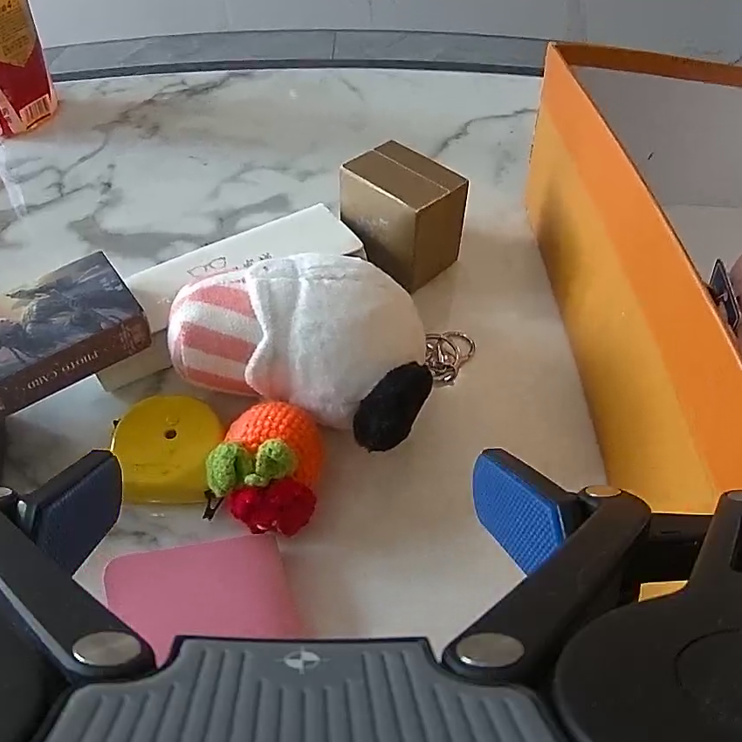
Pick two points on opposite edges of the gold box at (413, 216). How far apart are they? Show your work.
True size ≈ 8.3 cm
Opposite edges: (346, 162), (459, 253)
Apparent size = √((459 - 346)² + (253 - 162)²) = 145 px
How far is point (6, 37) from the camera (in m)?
0.465
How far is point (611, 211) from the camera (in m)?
0.264
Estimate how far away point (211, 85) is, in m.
0.562
